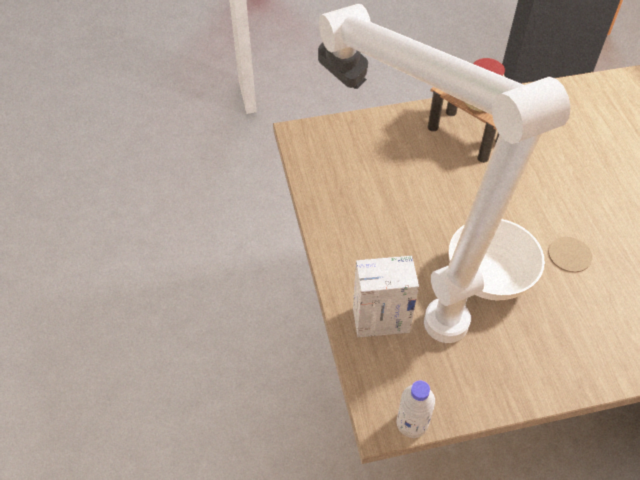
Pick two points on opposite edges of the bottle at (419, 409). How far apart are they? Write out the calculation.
Physical span ≈ 5.5 cm
Endpoints: (399, 406), (432, 412)
Span in the image = sqrt((432 - 399)^2 + (412 - 406)^2) = 34 px
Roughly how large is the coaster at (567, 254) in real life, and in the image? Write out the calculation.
Physical span ≈ 8.6 cm
Endpoints: (549, 254), (591, 254)
Span in the image = 591 - 549 = 42 px
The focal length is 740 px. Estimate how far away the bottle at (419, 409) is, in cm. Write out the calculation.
Distance from the camera = focal length * physical span / span in the image = 740 * 5.5 / 34 = 119.7 cm
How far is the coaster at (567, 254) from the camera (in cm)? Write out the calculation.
Distance from the camera = focal length * physical span / span in the image = 740 * 8.6 / 42 = 151.5 cm
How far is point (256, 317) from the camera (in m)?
2.244
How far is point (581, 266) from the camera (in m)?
1.497
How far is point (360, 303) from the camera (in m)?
1.305
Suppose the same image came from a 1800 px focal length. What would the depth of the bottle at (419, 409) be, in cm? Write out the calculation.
Distance from the camera = focal length * physical span / span in the image = 1800 * 5.5 / 34 = 291.2 cm
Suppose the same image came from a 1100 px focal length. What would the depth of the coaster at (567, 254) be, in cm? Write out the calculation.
Distance from the camera = focal length * physical span / span in the image = 1100 * 8.6 / 42 = 225.2 cm
